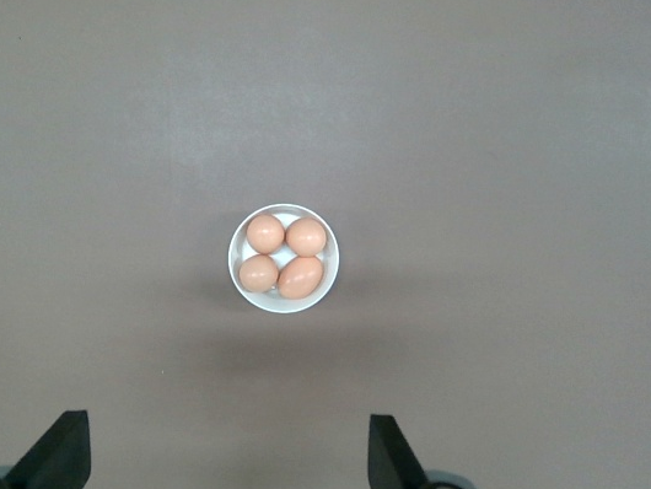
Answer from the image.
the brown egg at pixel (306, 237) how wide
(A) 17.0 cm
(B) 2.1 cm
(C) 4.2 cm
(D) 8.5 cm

C

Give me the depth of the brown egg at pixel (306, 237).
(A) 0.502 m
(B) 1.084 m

A

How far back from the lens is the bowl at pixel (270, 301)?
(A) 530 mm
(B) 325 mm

A

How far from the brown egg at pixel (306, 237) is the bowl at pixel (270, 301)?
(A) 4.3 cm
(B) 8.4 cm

B

